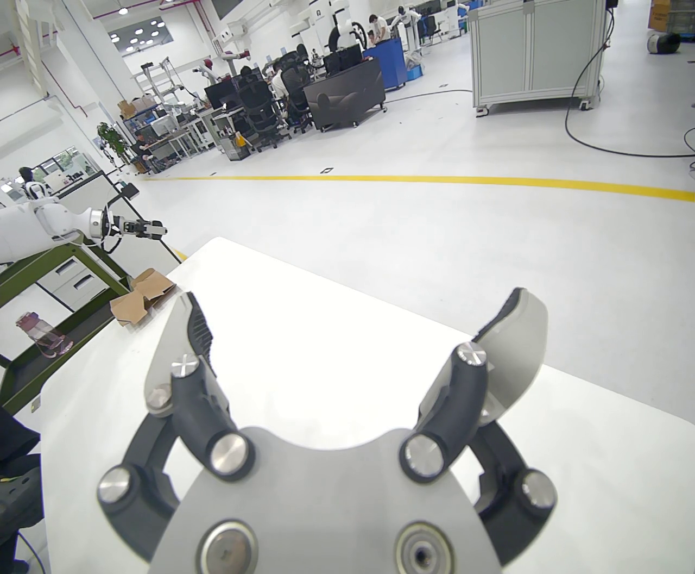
The spot at pixel (110, 425) and the spot at pixel (95, 473): which one is nearer to the camera? Answer: spot at pixel (95, 473)
The spot at pixel (476, 389) and the spot at pixel (368, 342): which one is nearer to the camera? Answer: spot at pixel (476, 389)
The spot at pixel (504, 423) and the spot at pixel (245, 132): which one is nearer to the camera? Answer: spot at pixel (504, 423)
depth of the spot at pixel (382, 26)
Give it in inches. Just the number. Answer: 129.5
How far from the spot at pixel (245, 132) is the spot at pixel (504, 423), in inches? Just the number. Answer: 173.8
